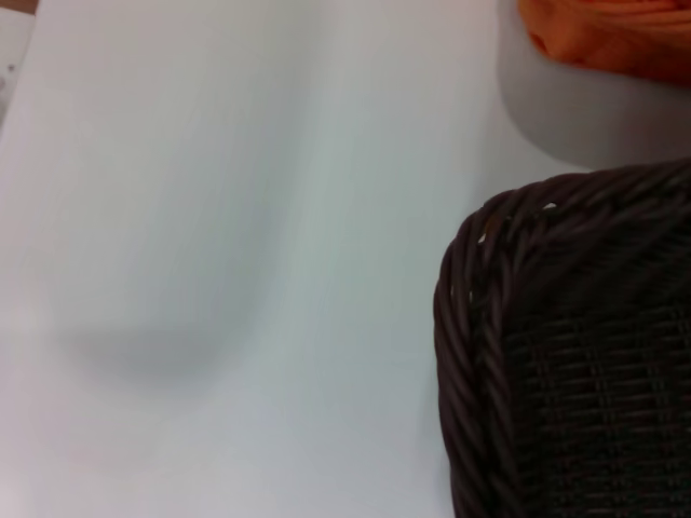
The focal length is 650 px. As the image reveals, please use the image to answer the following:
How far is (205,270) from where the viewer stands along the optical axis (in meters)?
0.249

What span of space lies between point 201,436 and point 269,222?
0.084 m

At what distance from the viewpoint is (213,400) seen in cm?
24.3

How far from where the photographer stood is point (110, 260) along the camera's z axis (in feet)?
0.806

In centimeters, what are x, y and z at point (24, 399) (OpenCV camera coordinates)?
(-11.7, 5.0, 23.6)

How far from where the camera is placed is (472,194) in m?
0.265

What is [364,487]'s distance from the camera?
24.5 centimetres

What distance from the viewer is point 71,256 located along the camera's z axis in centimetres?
24.4

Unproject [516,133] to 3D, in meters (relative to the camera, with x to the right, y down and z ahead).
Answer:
(0.067, -0.052, 0.270)

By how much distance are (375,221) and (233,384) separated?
0.272 feet

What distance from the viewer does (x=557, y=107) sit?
0.274 m

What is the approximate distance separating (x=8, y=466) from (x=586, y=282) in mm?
219

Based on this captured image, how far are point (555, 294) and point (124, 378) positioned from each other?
0.536ft

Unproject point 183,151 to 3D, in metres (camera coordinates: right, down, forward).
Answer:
(-0.066, -0.042, 0.254)

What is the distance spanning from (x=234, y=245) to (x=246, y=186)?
0.024m

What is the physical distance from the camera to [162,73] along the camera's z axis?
257 millimetres

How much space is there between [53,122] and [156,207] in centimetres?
5.0

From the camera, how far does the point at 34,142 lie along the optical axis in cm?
24.8
